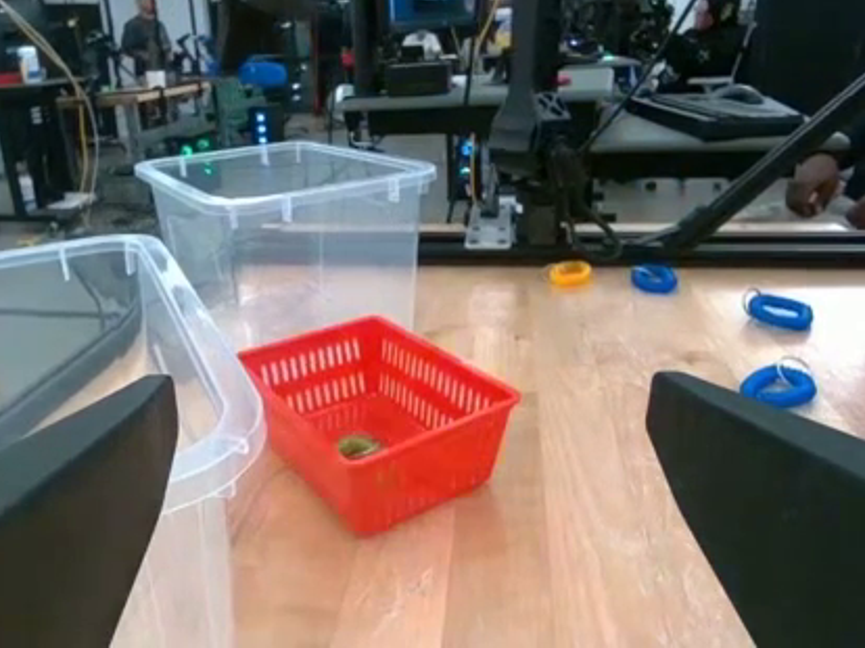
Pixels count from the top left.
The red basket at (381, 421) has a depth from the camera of forty-four centimetres.
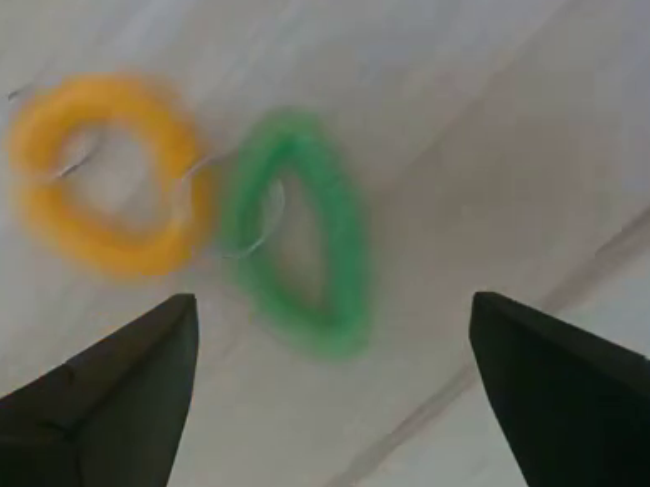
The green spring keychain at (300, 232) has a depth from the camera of thirteen centimetres.
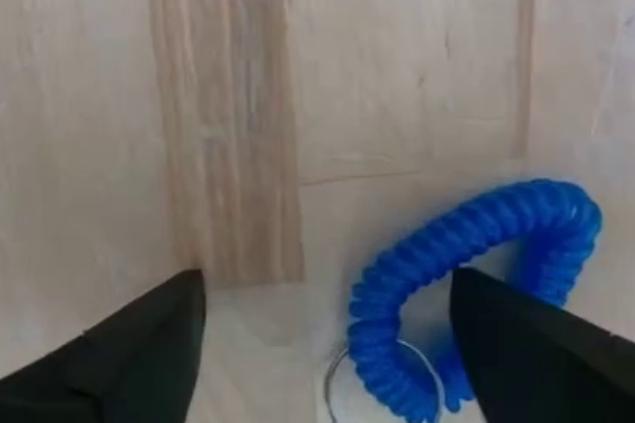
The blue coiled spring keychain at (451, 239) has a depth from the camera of ten centimetres.
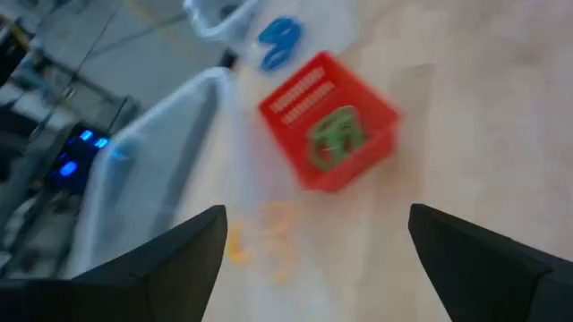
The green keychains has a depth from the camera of thirty-three centimetres.
